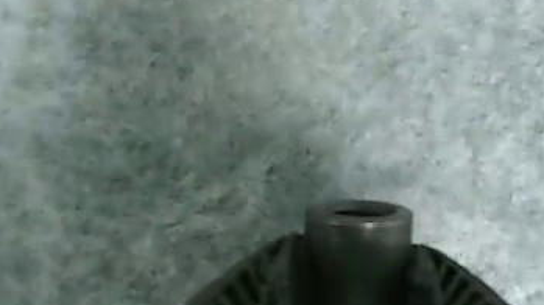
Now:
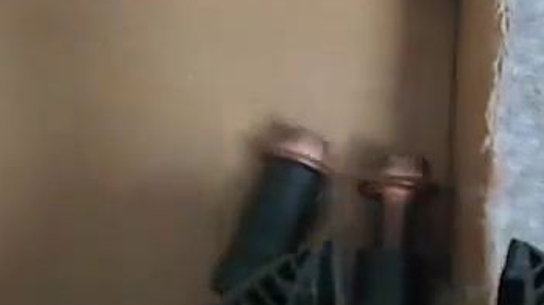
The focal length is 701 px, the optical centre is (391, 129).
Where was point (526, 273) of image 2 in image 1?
on the gripper
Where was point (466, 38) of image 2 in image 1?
out of view
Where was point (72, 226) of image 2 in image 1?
out of view
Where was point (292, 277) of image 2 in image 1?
on the gripper
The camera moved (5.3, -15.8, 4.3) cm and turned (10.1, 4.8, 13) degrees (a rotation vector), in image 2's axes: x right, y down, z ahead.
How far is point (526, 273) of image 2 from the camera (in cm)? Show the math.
In image 1: it moves with the camera, so can't triangulate
Depth ≈ 11.9 cm
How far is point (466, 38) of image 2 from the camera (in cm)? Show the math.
In image 1: out of view, so can't triangulate
Depth ≈ 19.4 cm
